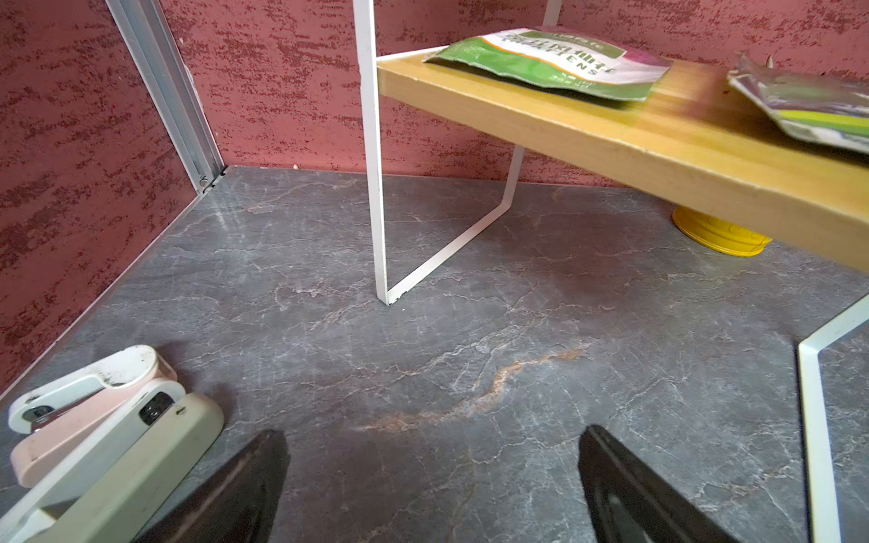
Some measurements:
- From the spot where the gripper fingertips meet, where is the yellow cup? I want three numbers in centimetres, along the camera axes x forward, y left, z up.
= 23.7, -30.8, 8.8
- Find the displacement vector from the gripper fingertips to the stapler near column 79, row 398, in centimetres, with components along the camera axes, x forward, y left, z up.
= 7.3, 19.4, -1.7
